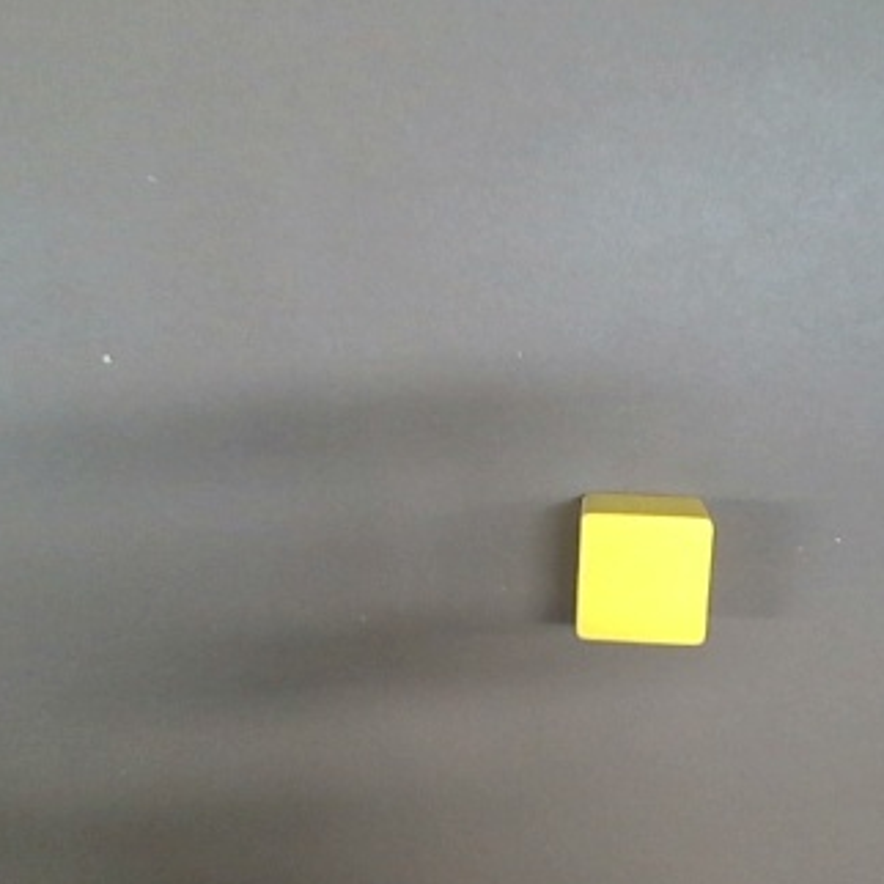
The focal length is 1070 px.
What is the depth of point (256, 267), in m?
0.430
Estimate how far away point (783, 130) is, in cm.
41.8
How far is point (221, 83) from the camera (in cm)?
41.5
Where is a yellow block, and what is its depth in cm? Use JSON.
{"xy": [641, 544], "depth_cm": 41.2}
